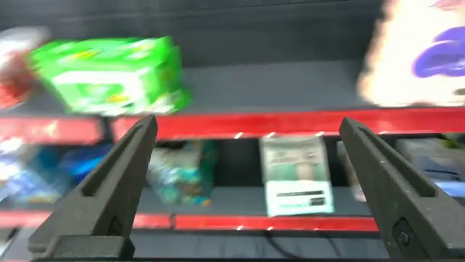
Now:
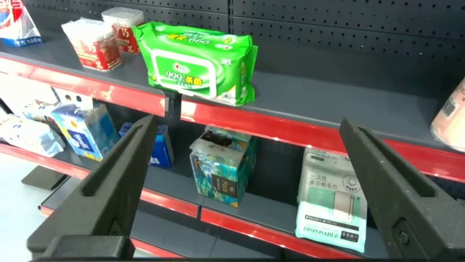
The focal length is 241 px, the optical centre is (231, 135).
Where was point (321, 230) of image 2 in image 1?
[292, 203]
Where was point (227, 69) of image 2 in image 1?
[147, 79]
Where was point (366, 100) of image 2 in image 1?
[298, 75]
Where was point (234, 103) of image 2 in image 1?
[167, 111]
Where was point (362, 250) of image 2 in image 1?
[331, 210]
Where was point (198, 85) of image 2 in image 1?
[122, 102]
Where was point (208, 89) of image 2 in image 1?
[132, 104]
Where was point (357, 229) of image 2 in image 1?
[323, 192]
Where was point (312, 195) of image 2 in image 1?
[276, 172]
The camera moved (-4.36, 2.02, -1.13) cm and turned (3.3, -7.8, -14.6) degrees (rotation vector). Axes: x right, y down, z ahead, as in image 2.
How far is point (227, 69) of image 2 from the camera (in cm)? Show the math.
In image 1: (147, 79)
Lens distortion: small
With the camera's turn undone = (147, 79) rotated by (-3.3, 7.8, 14.6) degrees = (197, 81)
Disparity in x = 197 - 227 = -30 px
Pixels from centre = 197 - 231 = -34 px
Depth = (focal length * move right - pixels from centre * move ahead) / disparity = (241 * (-4.36) - (-34) * (-1.13)) / (-30) = (-1050.76 - 38.42) / (-30) = -1089.18 / (-30) = 36.3 cm
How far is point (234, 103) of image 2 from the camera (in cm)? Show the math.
In image 1: (167, 111)
Lens distortion: small
With the camera's turn undone = (167, 111) rotated by (-3.3, 7.8, 14.6) degrees = (207, 114)
Disparity in x = 207 - 234 = -27 px
Pixels from centre = 207 - 231 = -24 px
Depth = (focal length * move right - pixels from centre * move ahead) / disparity = (241 * (-4.36) - (-24) * (-1.13)) / (-27) = (-1050.76 - 27.12) / (-27) = -1077.88 / (-27) = 39.9 cm
